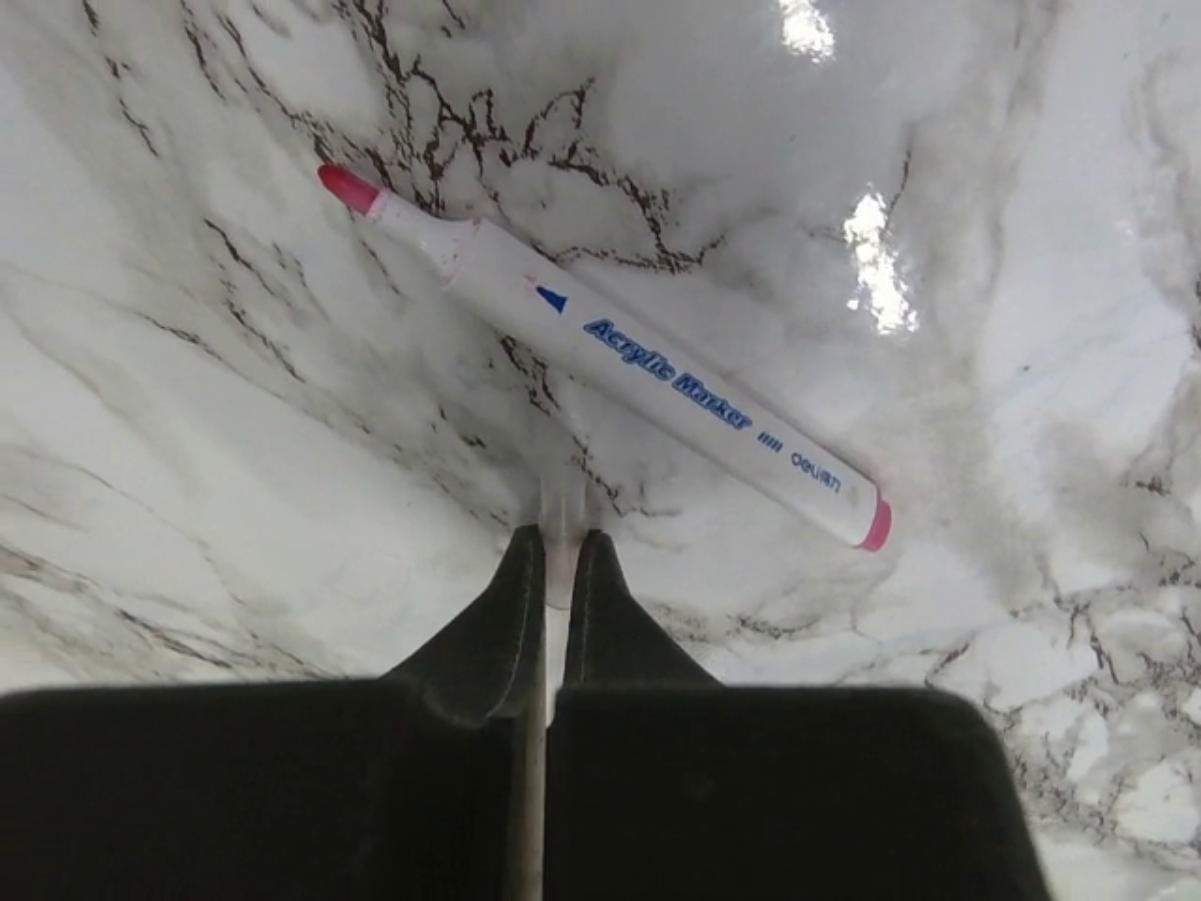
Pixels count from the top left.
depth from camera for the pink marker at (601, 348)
4.3 inches

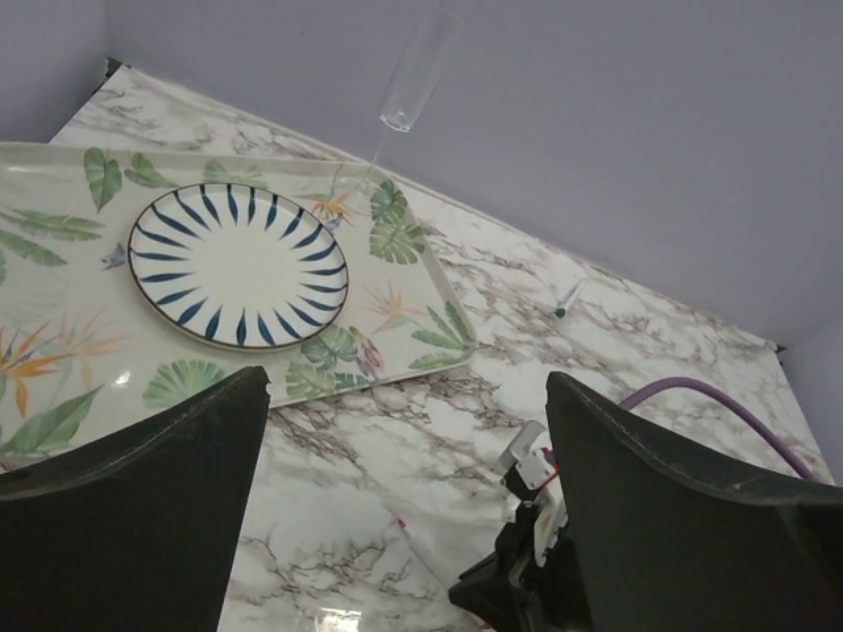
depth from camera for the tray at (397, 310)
22.5 inches

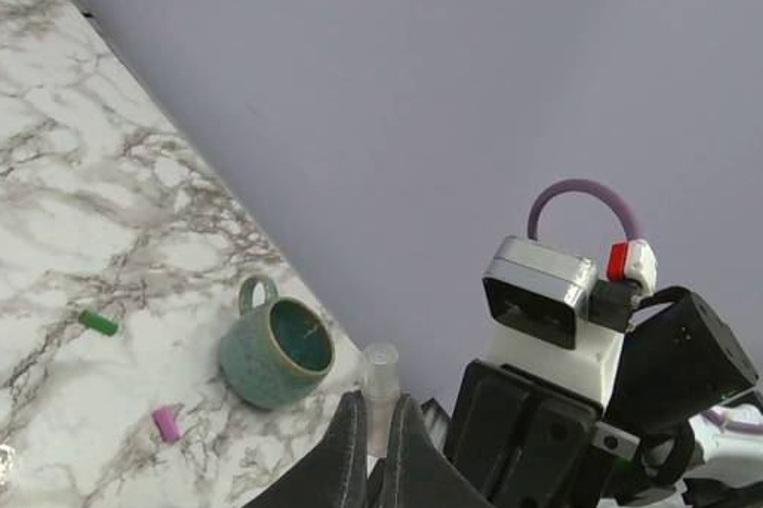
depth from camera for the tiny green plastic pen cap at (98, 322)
20.2 inches

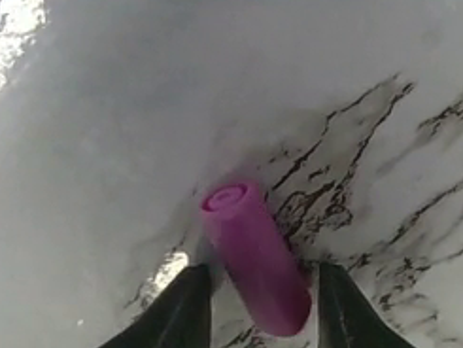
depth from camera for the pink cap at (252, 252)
5.5 inches

